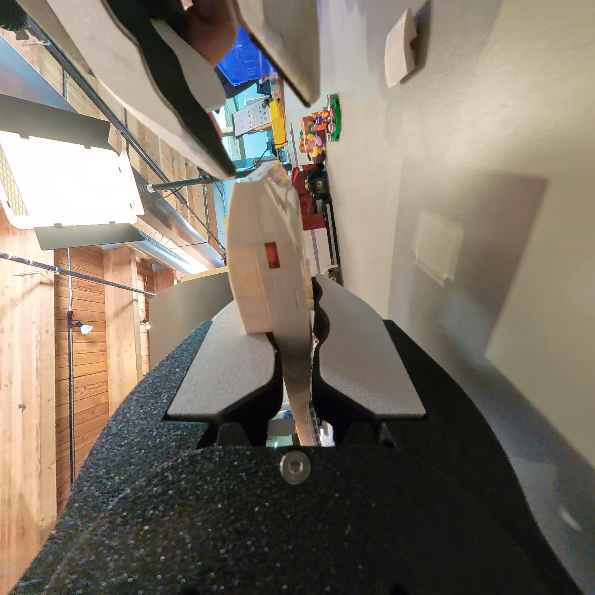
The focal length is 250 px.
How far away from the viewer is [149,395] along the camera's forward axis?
0.221 ft

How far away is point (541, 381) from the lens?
0.061 meters

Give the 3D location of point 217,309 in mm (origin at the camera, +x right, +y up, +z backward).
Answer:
(-211, -31, -654)

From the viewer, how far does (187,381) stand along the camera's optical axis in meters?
0.072

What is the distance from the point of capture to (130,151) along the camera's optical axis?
4204 millimetres

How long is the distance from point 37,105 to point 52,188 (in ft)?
0.579

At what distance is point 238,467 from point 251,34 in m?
0.106

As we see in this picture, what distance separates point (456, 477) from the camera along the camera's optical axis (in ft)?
0.169

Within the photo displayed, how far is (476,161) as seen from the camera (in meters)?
0.071

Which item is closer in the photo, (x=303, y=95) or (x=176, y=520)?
(x=176, y=520)

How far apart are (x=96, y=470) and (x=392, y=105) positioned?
0.527 ft

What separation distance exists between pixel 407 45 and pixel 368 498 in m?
0.134

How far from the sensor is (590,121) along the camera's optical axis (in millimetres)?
45

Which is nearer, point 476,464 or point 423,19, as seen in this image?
point 476,464

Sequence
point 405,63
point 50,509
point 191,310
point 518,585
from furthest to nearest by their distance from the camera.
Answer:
point 50,509
point 191,310
point 405,63
point 518,585

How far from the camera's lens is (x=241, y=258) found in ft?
0.238

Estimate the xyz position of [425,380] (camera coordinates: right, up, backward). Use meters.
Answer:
(0.037, -0.024, -0.072)

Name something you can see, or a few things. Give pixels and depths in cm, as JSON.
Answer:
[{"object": "green plate", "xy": [337, 118], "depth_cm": 19.1}, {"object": "red brick vehicle", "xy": [306, 199], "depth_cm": 27.1}, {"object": "cream brick-built panel", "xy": [264, 257], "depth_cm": 7.2}, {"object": "grey table", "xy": [482, 129], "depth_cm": 6.7}]
